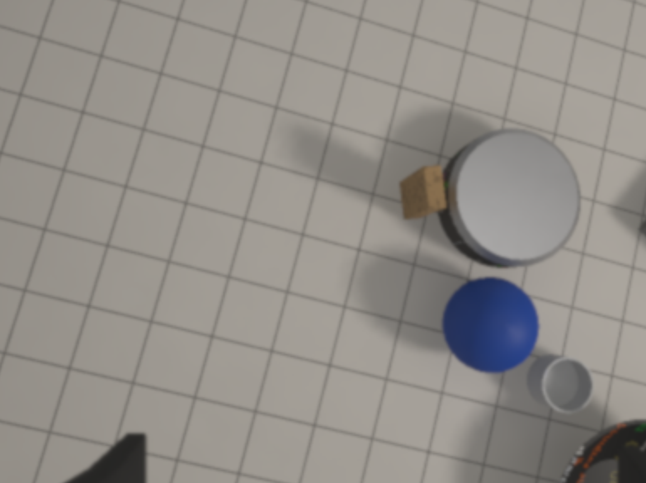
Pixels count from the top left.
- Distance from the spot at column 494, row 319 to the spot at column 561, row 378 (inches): 3.5
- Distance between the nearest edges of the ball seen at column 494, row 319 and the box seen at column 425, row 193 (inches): 1.8
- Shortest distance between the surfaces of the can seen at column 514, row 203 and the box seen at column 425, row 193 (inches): 0.4
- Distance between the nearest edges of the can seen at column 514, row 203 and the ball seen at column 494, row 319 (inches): 0.3
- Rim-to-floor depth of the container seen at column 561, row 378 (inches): 0.7
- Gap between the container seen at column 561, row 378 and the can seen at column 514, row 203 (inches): 2.3
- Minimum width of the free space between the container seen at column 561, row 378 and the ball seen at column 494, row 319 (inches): 0.7
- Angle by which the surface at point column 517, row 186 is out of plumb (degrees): 90
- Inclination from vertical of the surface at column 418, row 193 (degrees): 1
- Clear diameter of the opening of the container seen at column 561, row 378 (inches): 1.2
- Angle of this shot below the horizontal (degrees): 82
